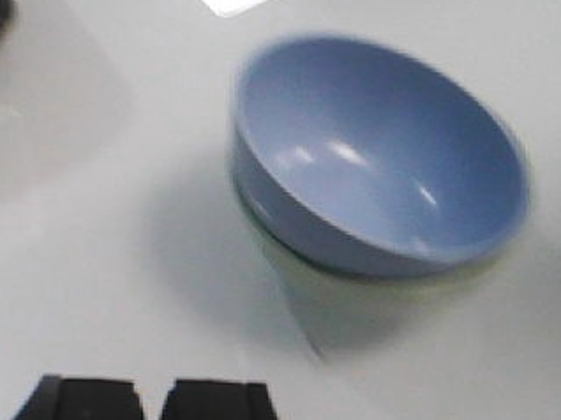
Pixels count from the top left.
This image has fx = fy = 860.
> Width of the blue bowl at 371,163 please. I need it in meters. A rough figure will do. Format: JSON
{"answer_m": 0.13}
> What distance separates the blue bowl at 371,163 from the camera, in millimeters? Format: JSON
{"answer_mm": 439}
